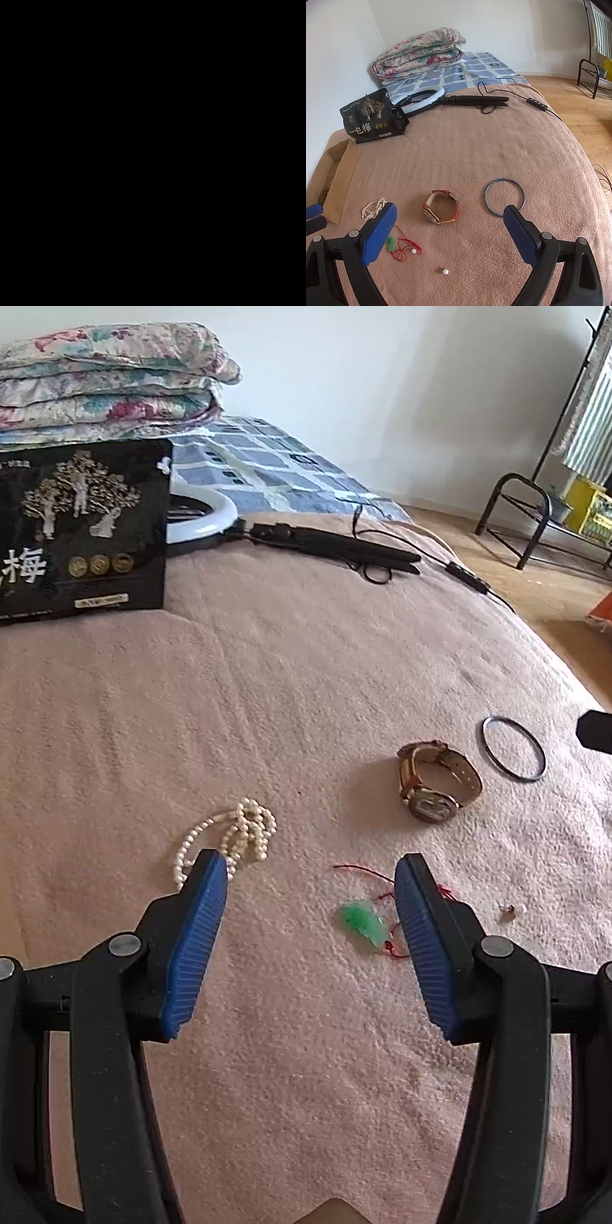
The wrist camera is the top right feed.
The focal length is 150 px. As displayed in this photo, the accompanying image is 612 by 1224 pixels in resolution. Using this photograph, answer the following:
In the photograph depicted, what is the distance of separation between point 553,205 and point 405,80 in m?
1.12

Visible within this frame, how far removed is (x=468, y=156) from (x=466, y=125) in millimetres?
108

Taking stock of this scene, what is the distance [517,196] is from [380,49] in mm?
1606

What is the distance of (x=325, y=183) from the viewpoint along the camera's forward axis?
0.33 m

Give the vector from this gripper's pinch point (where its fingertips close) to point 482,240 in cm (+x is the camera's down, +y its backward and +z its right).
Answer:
(8.1, -5.7, 4.5)

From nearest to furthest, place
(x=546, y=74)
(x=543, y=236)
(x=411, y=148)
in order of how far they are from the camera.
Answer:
1. (x=543, y=236)
2. (x=411, y=148)
3. (x=546, y=74)

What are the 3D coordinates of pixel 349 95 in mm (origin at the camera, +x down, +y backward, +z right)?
(-396, -691, -704)

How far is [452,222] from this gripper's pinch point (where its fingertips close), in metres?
0.11

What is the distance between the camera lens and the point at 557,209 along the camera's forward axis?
18.6 centimetres

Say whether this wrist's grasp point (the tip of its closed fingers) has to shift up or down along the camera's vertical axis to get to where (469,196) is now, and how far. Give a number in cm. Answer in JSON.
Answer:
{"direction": "down", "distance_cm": 2.8}

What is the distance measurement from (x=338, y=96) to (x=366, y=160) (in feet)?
2.07

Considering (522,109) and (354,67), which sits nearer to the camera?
(522,109)

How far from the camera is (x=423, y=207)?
21.9cm

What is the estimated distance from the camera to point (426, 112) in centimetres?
46.2

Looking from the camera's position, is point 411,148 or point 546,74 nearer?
point 411,148

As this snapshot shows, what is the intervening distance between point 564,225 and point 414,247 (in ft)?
0.81

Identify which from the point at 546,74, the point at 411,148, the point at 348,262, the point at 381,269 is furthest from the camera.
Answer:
the point at 546,74

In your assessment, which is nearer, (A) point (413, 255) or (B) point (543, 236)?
(B) point (543, 236)

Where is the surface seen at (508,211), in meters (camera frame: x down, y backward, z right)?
(0.045, -0.100, 0.039)

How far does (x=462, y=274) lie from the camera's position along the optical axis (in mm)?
151

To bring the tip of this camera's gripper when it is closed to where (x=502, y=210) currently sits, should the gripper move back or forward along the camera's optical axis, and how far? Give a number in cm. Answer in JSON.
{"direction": "forward", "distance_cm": 8.3}

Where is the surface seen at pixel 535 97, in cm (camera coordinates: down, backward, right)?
(-19.3, -42.2, 26.2)

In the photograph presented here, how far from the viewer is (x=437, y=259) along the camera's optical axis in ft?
0.57

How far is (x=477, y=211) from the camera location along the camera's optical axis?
215 mm

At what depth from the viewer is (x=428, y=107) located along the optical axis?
465 mm

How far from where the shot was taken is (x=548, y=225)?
17.2 cm
